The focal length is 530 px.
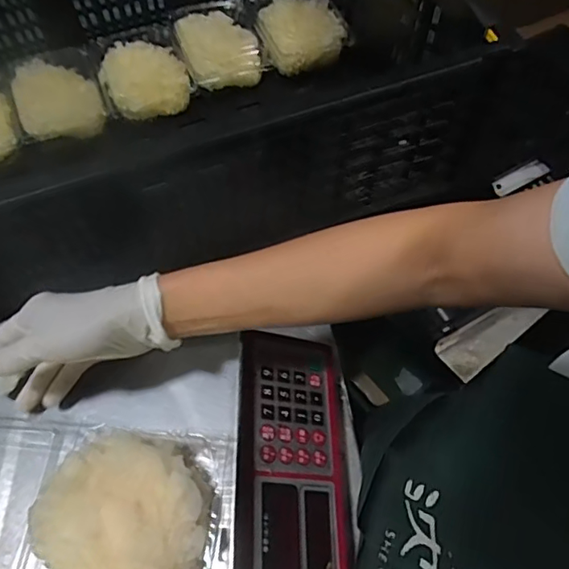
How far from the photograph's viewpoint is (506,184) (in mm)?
857

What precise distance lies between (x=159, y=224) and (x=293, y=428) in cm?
22.3

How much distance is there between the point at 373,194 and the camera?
58.1 cm

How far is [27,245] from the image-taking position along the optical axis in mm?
443

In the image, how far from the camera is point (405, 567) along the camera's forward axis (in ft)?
0.96

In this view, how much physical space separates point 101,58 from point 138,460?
0.53 meters

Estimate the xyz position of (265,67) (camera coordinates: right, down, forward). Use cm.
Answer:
(-2.5, -28.5, 70.0)

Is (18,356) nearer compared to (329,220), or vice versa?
(18,356)

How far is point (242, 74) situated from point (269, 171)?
274mm

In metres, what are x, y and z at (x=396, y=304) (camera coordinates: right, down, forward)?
(0.081, 0.015, 0.386)

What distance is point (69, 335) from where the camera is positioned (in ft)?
1.13

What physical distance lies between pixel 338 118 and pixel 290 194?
0.322 ft

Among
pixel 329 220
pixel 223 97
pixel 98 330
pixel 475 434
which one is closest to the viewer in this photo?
pixel 475 434

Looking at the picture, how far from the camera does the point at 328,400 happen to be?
1.659ft

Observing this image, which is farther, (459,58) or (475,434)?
(459,58)

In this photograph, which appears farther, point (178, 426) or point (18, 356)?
point (178, 426)

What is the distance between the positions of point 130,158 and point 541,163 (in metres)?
0.64

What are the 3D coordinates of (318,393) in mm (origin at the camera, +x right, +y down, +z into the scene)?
(32, 103, 498)

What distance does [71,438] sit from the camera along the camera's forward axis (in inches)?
16.46

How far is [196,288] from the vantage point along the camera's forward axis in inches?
14.06

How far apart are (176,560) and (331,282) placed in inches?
8.22

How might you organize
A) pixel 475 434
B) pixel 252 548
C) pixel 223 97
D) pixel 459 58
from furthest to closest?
pixel 223 97, pixel 459 58, pixel 252 548, pixel 475 434

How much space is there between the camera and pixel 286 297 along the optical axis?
371mm
